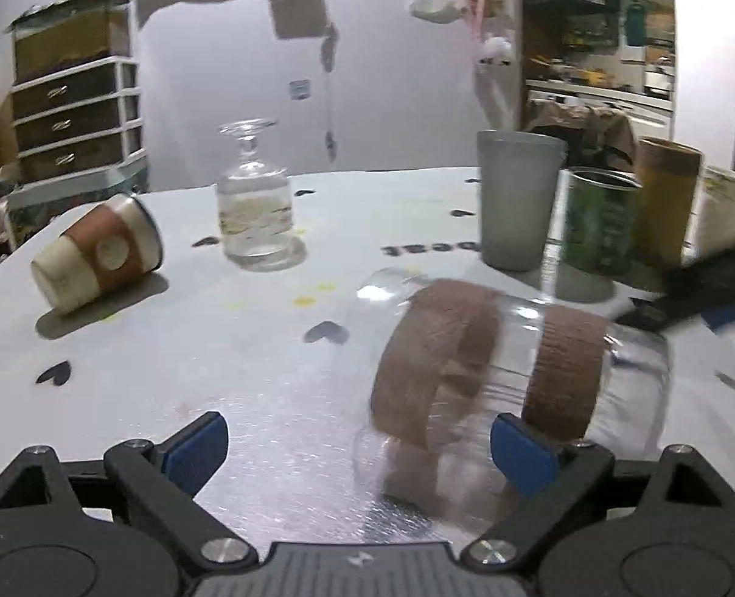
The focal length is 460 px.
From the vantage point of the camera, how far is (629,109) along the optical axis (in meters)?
2.024

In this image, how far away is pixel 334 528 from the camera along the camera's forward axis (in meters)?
0.168

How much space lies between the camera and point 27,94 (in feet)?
2.749

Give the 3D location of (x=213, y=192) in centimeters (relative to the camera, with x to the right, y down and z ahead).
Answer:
(-23.7, -16.4, 66.0)

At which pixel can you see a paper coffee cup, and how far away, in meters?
[100, 255], 0.321 meters

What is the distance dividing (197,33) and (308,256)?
1039 millimetres

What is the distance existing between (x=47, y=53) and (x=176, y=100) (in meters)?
0.420

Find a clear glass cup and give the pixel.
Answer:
(517, 373)

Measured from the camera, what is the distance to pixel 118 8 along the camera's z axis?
0.904 meters

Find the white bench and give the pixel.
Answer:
(250,356)

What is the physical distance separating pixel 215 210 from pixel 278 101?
769 mm

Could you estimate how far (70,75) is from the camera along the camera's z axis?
85.2 cm

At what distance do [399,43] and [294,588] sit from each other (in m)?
1.350

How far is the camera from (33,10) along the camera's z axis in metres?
0.766

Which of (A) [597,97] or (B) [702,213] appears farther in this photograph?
(A) [597,97]

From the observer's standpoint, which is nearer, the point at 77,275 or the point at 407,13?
the point at 77,275

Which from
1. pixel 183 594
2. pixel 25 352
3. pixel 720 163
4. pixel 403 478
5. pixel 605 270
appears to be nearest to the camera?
pixel 183 594

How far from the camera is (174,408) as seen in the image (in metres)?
0.231

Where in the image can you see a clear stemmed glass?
(255, 197)

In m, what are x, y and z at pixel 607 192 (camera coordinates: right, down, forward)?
(0.203, -0.091, 0.340)

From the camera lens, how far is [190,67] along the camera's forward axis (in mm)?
1099
